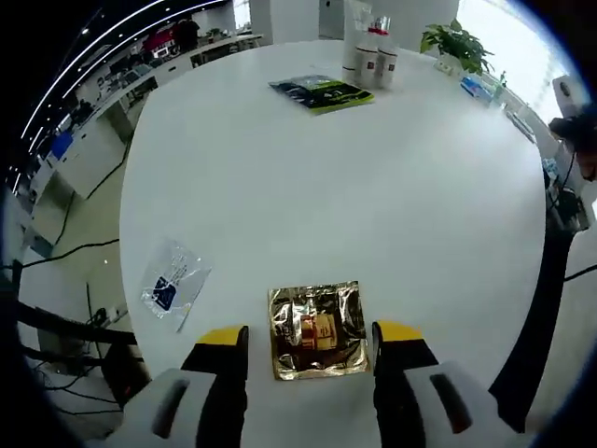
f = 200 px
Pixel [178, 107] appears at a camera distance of 10.9 inches.
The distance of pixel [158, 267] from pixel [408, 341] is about 7.4 inches.
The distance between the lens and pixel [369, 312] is 4.7 inches.
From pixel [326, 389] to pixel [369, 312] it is 2.4 inches.
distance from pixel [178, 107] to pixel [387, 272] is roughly 18.0 inches
